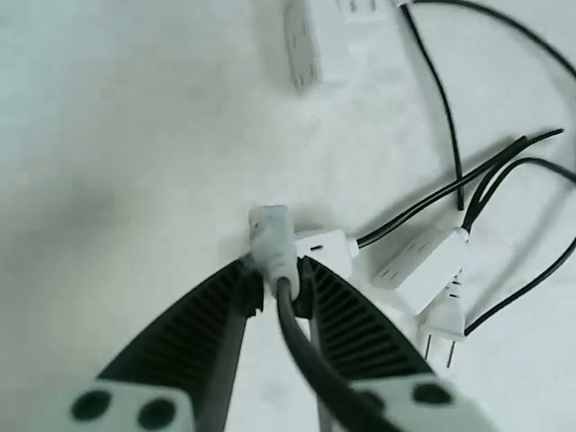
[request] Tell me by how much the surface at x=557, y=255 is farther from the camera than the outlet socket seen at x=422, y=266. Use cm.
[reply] Roughly 4cm
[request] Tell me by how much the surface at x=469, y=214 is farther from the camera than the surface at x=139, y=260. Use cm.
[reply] Roughly 3cm
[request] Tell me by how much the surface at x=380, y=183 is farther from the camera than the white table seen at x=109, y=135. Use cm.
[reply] Roughly 3cm
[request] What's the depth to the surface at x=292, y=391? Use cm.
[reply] Roughly 21cm
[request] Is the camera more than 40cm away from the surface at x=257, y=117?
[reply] Nope
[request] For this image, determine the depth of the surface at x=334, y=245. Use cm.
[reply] Roughly 21cm
